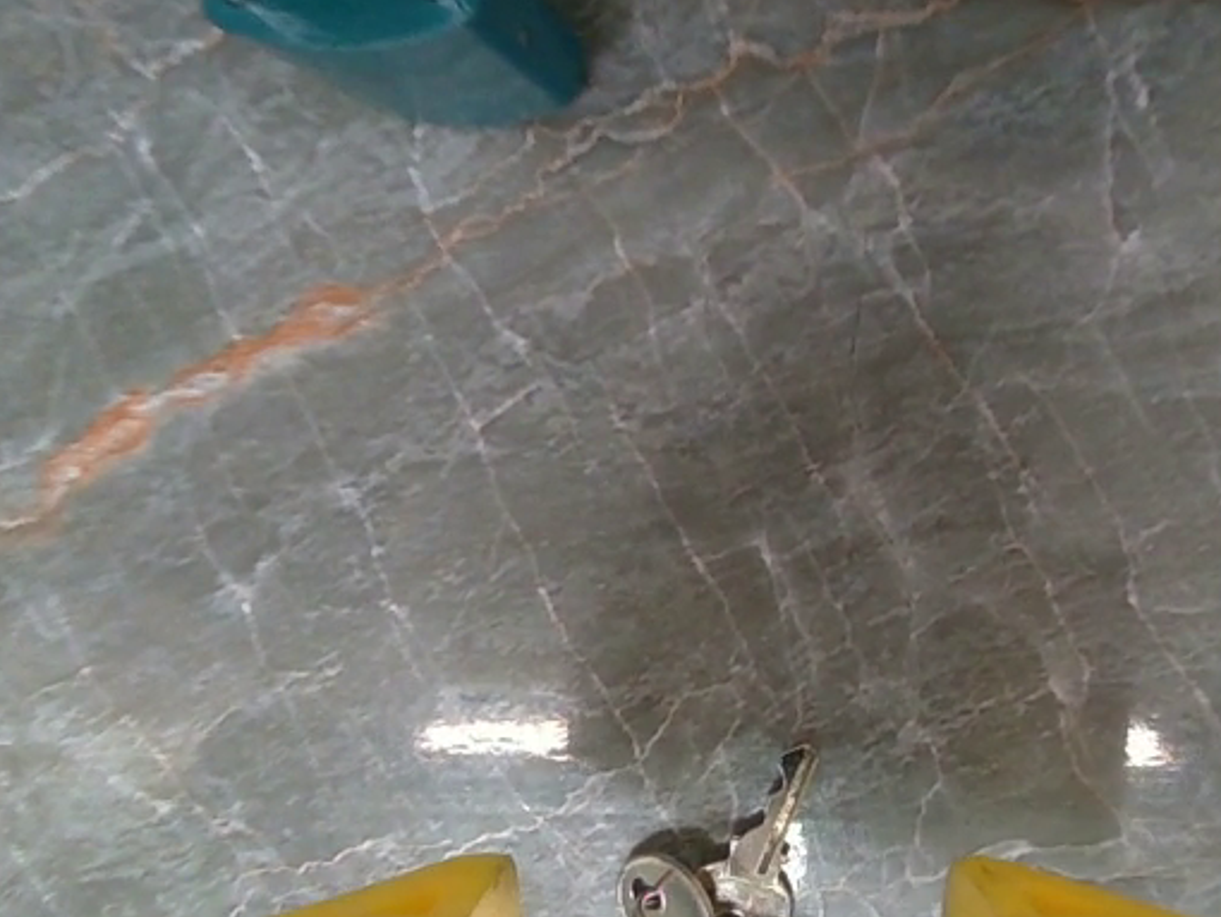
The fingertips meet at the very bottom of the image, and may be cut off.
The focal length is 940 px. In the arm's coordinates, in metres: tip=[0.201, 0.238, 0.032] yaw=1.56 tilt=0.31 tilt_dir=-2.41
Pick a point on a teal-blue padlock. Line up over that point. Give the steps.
Teal-blue padlock: at (472, 53)
Where the gripper would land: (767, 806)
Error right in the picture ≈ -0.023 m
Error up in the picture ≈ 0.079 m
Picture right, in the arm's axes = (cos(yaw), sin(yaw)) = (cos(1.56), sin(1.56)) = (0.011, 1.000)
Picture up, in the arm's axes = (-sin(yaw), cos(yaw)) = (-1.000, 0.011)
Move = error right × picture right + error up × picture up = -0.023 × (0.011, 1.000) + 0.079 × (-1.000, 0.011) = (-0.079, -0.022) m
Goal = tip + move = (0.201, 0.238) + (-0.079, -0.022) = (0.122, 0.216) m
Distance to move = √((-0.079)² + (-0.022)²) = 0.082 m
Lined up before the move (within 0.02 m)? 0.082 ≥ 0.02, so no
